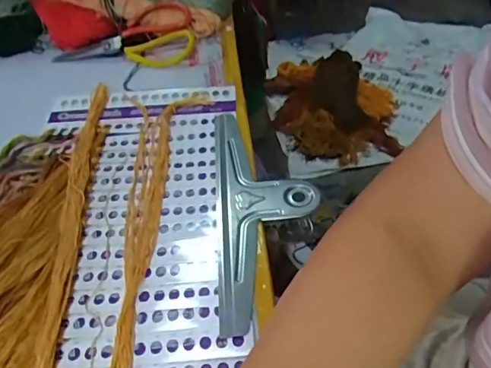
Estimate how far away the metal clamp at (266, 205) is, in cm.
50.7
